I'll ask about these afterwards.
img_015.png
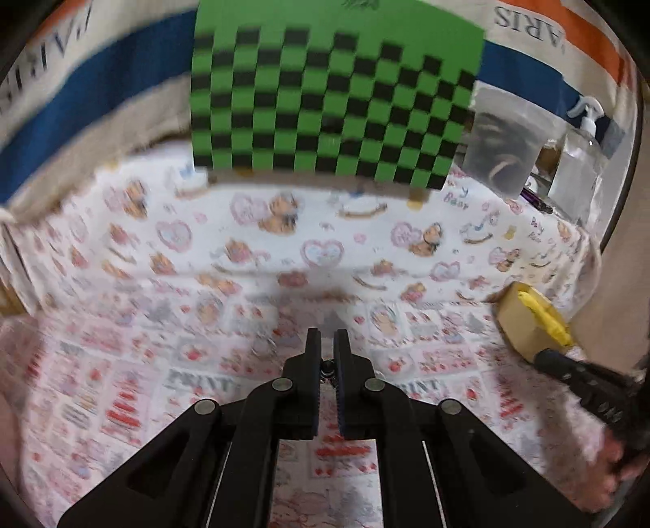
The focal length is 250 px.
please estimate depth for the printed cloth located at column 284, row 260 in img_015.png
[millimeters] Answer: 215 millimetres
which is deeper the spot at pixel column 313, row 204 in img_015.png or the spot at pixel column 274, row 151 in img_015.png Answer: the spot at pixel column 313, row 204 in img_015.png
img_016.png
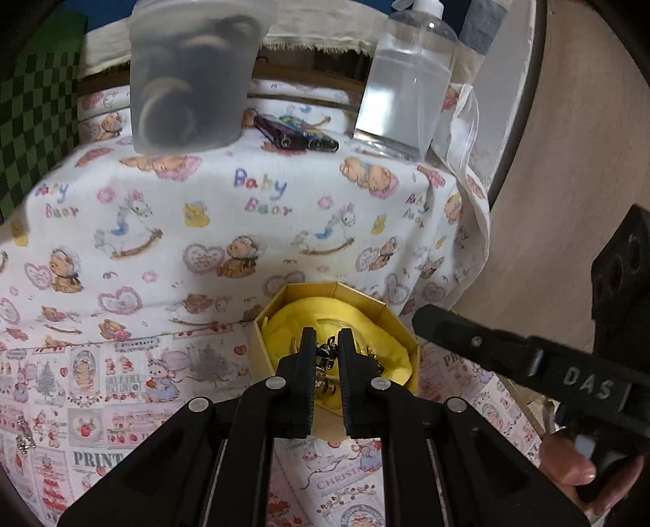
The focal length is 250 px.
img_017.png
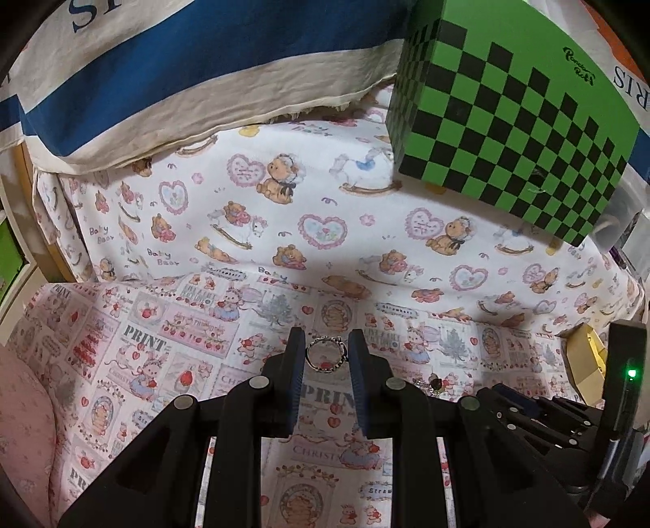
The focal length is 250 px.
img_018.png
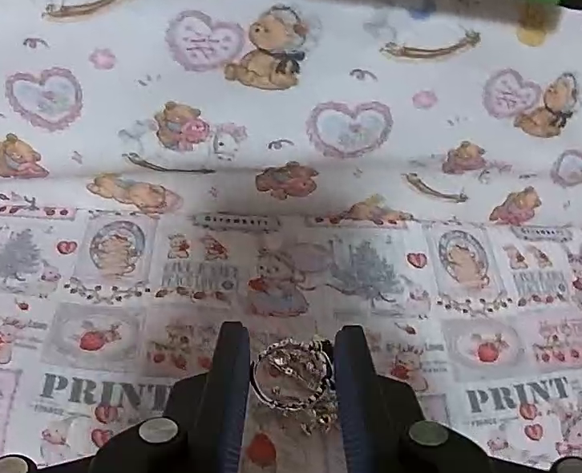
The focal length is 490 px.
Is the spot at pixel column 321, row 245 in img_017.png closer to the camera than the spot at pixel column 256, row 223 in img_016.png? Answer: no
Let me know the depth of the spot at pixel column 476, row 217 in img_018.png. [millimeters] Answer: 256 millimetres
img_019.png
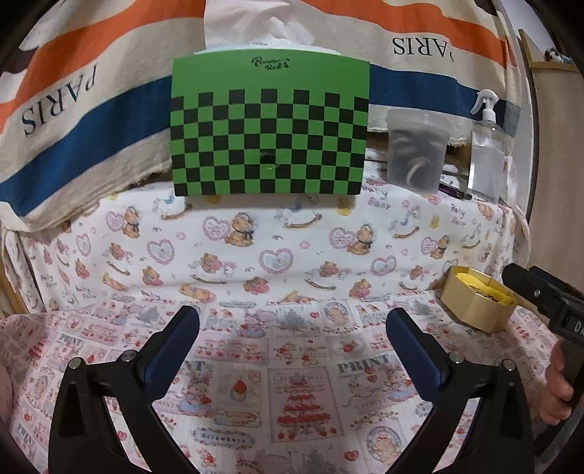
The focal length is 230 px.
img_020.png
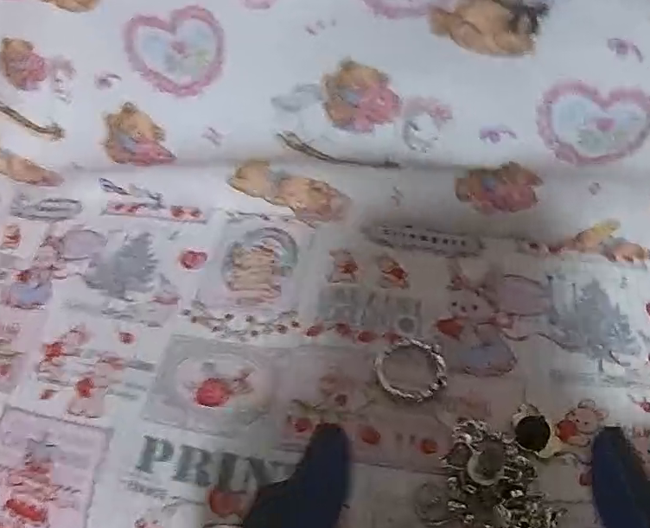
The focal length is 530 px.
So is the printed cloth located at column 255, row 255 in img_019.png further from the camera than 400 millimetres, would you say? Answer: no
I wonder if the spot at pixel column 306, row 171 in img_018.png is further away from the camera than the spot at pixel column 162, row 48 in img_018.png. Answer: yes
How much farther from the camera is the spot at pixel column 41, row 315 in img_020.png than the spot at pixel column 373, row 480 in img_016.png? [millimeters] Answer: 62 millimetres
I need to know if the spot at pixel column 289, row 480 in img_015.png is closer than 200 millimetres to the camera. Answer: yes
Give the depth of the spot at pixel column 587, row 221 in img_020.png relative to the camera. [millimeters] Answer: 176 millimetres
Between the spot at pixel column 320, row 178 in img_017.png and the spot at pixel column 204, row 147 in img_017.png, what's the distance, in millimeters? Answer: 88 millimetres
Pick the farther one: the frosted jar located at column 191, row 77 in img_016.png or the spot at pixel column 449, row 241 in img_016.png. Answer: the spot at pixel column 449, row 241 in img_016.png
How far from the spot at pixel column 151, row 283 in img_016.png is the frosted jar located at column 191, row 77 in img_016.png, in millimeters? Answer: 129 millimetres
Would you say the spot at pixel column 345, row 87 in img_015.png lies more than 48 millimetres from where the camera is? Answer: yes
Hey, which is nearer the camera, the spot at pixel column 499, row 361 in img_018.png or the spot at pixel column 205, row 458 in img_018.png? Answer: the spot at pixel column 205, row 458 in img_018.png
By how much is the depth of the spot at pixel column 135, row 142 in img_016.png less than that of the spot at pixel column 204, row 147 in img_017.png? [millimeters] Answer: 47 millimetres
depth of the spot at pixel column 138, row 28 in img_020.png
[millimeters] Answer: 148 millimetres
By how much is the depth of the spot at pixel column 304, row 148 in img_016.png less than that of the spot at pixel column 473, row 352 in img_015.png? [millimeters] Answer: 75 millimetres
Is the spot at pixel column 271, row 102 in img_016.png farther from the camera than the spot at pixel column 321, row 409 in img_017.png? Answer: yes
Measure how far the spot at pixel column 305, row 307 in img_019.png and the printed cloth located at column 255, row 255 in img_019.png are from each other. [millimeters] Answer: 87 millimetres
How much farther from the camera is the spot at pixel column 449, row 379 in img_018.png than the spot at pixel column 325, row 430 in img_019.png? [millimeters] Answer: 76 millimetres
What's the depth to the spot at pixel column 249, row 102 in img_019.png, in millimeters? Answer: 151 millimetres
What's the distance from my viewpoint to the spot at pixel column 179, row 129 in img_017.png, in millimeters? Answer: 131 millimetres
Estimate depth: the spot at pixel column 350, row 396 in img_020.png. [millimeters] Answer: 151 millimetres
